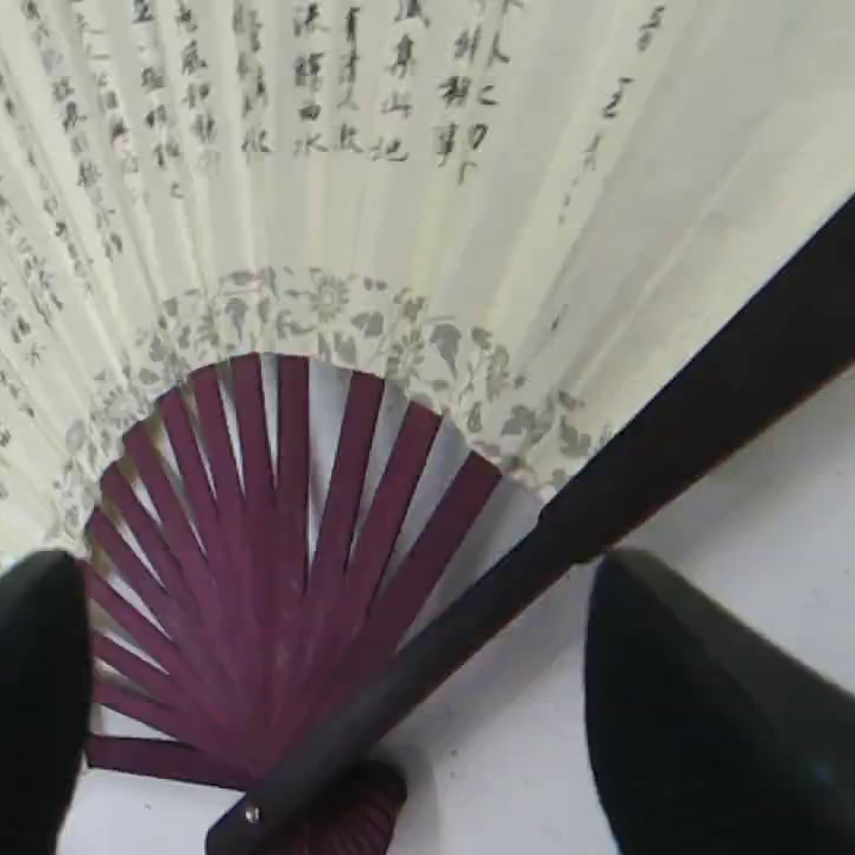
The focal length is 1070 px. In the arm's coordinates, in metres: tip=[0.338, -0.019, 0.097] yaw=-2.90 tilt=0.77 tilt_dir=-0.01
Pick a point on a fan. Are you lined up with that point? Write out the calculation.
Fan: pixel (229, 206)
Spot straight below the gripper: (670, 484)
Gap right in the picture ≈ -0.125 m
Gap up in the picture ≈ 0.043 m
Picture right, in the arm's axes = (cos(yaw), sin(yaw)) = (cos(-2.90), sin(-2.90)) = (-0.971, -0.239)
Picture up, in the arm's axes = (-sin(yaw), cos(yaw)) = (0.239, -0.971)
Move = gap right × picture right + gap up × picture up = -0.125 × (-0.971, -0.239) + 0.043 × (0.239, -0.971) = (0.132, -0.012) m
Target = tip + move = (0.338, -0.019) + (0.132, -0.012) = (0.470, -0.031) m
Distance to move = √(0.132² + (-0.012)²) = 0.133 m
Lined up (within 0.02 m)? 0.133 ≥ 0.02, so no
